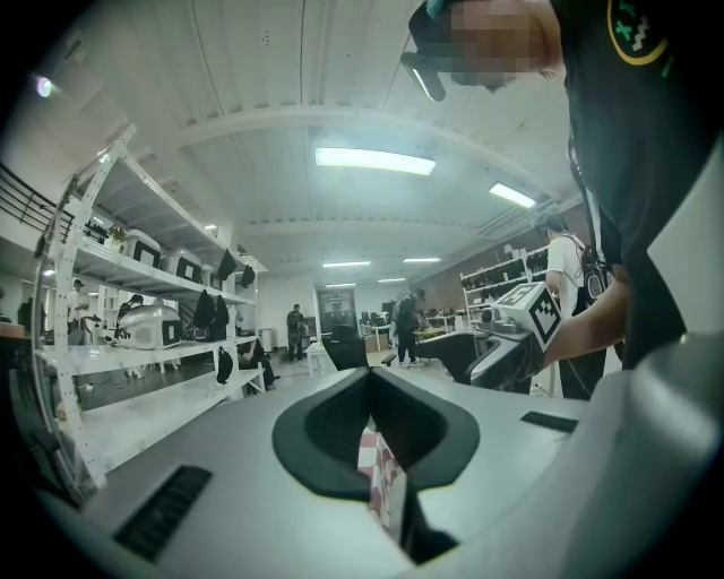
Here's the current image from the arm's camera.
[request] How far away does pixel (441, 250) sit from the point where this was shot?
1. 8.03m
2. 4.88m
3. 1.81m
4. 2.97m
[reply] 2
[request] Pixel (256, 191) — depth?
1. 0.26m
2. 0.98m
3. 0.51m
4. 1.91m
[reply] 4
[request] Please verify whether the lens is less than 5m from pixel (367, 213).
1. Yes
2. No
[reply] 1
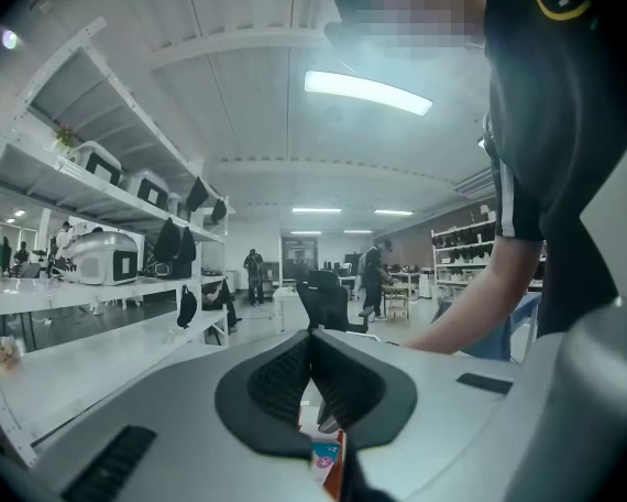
[request] How far away does pixel (365, 319) sit from the point where this was shot?
1. 1.49m
2. 0.79m
3. 0.42m
[reply] 1
[request] Pixel (202, 318) — depth?
1. 1.40m
2. 2.92m
3. 0.67m
[reply] 1
[request] Please verify whether the lens is less than 3m from pixel (222, 116).
1. No
2. Yes
[reply] 2
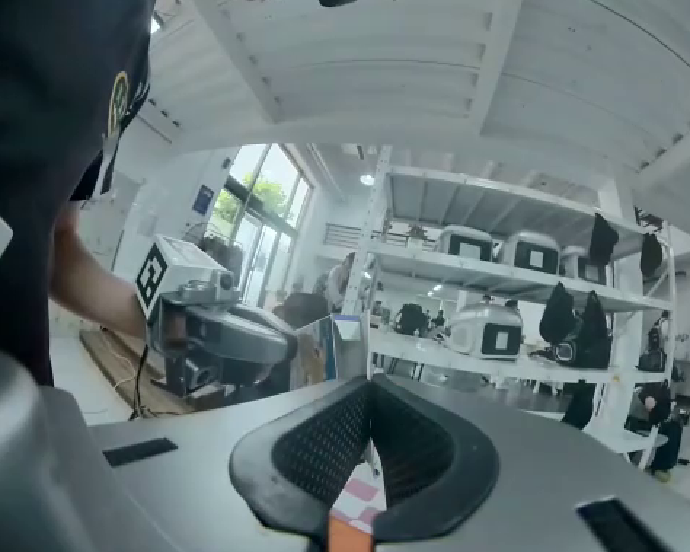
[request] How far away does pixel (213, 197) sit from the point where this was shot?
1. 0.47m
2. 1.78m
3. 3.45m
4. 0.92m
[reply] 3
[request] Pixel (293, 160) — depth?
1. 2.90m
2. 5.68m
[reply] 2
[request] Please verify whether the lens is less than 3.1m from pixel (281, 217).
1. No
2. Yes
[reply] 1
